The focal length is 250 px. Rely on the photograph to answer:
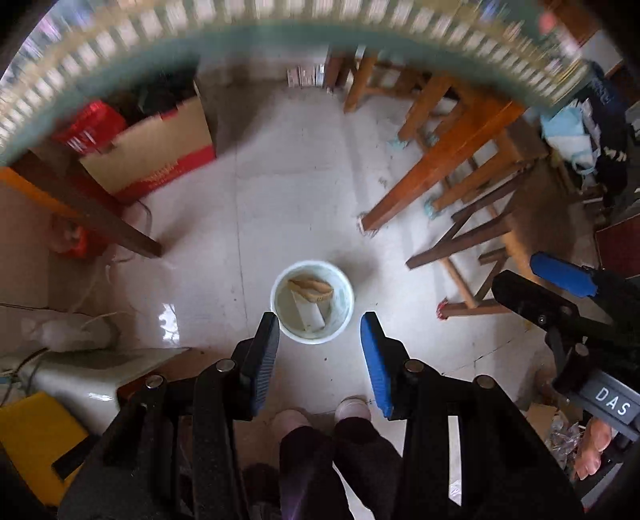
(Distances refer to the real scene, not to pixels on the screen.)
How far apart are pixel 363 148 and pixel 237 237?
0.55 meters

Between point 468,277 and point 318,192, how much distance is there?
2.087ft

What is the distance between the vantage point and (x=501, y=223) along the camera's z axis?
372 millimetres

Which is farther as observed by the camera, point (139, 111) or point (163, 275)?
point (163, 275)

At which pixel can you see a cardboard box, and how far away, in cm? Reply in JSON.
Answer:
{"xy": [159, 152], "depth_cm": 52.5}

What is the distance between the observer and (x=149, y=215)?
642mm

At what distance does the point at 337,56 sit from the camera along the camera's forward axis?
0.72m

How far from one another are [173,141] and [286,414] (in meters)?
0.81

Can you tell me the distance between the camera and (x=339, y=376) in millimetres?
656

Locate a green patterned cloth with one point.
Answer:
(279, 28)

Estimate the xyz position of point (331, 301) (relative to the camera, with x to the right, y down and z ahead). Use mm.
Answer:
(30, 113, 636)

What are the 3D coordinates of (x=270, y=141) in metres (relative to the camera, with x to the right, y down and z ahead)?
(-0.171, -0.400, 0.770)

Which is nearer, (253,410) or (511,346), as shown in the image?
(253,410)

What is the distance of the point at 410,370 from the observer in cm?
7.2

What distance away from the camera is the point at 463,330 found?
0.77m

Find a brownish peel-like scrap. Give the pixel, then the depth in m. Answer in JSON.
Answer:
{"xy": [311, 289], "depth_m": 0.636}

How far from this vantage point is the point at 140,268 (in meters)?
0.60

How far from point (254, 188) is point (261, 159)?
0.370 feet

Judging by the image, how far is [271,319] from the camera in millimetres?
112

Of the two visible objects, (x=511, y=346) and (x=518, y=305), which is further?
(x=511, y=346)
